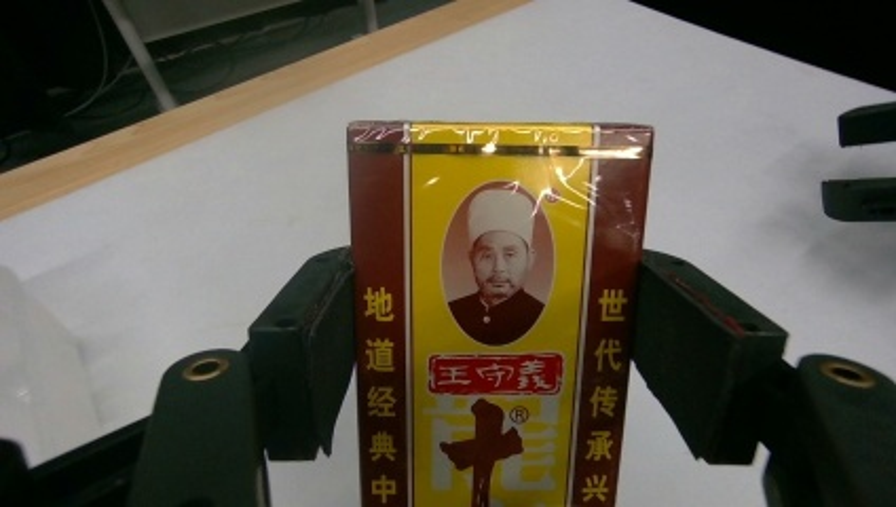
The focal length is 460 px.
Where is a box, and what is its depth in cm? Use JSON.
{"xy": [499, 205], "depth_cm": 8.5}
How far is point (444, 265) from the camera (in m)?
0.087
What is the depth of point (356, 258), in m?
0.087
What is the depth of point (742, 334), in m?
0.063
